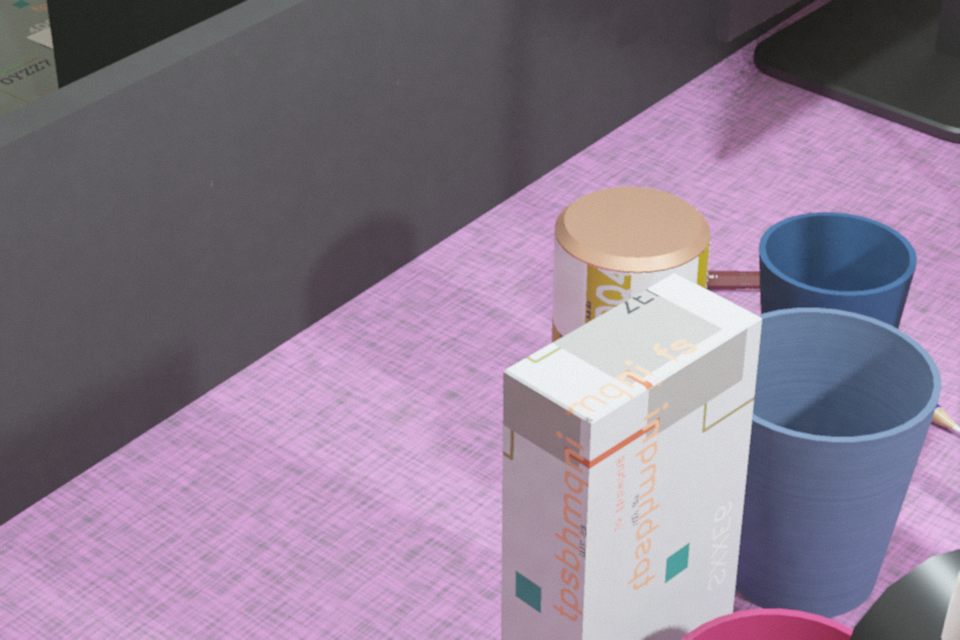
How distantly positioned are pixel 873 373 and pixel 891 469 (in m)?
0.065

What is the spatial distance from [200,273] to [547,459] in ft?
0.971

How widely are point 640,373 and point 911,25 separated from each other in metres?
0.667

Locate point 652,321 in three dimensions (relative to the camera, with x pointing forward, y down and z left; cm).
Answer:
(65.8, 0.1, -5.9)

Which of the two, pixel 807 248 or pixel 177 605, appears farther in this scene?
pixel 807 248

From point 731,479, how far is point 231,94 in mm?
303

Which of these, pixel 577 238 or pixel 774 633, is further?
pixel 577 238

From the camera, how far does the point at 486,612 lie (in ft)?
2.599

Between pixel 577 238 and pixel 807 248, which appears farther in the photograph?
pixel 807 248

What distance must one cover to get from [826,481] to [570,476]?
14.6 cm

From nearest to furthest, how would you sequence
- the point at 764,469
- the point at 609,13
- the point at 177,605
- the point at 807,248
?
the point at 764,469 < the point at 177,605 < the point at 807,248 < the point at 609,13

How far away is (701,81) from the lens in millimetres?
1185

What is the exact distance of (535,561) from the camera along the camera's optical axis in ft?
2.185

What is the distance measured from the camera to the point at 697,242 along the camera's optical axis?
0.801 m

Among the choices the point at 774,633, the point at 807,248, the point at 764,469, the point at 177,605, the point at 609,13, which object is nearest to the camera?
the point at 774,633

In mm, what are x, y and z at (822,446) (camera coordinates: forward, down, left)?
(723, 47, -128)

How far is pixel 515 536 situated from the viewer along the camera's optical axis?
0.669 m

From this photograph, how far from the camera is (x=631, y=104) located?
1.138 metres

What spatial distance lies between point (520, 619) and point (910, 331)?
1.159 ft

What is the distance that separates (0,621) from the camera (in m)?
0.788

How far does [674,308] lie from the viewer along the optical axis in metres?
0.664

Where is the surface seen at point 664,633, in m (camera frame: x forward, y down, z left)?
(0.705, 0.115, -0.067)

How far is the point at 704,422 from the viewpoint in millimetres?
662
